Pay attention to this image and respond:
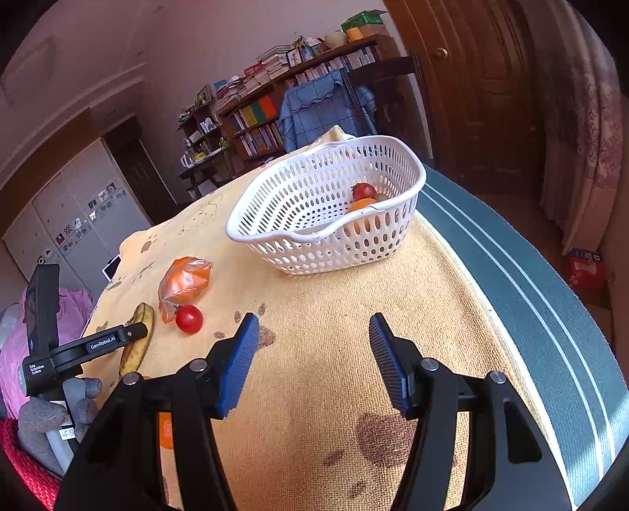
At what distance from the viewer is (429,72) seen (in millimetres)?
938

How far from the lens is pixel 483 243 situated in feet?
0.57

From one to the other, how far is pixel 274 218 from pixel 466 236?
197mm

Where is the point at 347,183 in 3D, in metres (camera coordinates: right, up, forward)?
(0.043, 0.089, 0.279)

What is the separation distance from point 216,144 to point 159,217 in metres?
2.40

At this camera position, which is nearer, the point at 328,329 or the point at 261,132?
the point at 328,329

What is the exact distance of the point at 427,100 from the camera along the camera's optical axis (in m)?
0.82

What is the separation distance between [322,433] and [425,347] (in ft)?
0.27

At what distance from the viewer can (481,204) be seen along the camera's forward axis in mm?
206

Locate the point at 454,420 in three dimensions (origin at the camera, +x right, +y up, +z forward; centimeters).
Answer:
(3.9, -4.5, 4.6)

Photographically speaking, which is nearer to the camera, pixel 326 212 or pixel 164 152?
pixel 326 212

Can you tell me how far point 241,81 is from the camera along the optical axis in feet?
4.81

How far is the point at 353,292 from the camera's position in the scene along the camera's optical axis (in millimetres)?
188

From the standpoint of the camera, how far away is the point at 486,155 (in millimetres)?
1065

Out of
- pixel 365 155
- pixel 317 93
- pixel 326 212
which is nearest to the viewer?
pixel 365 155

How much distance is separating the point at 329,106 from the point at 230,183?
0.91 m

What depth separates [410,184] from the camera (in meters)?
0.19
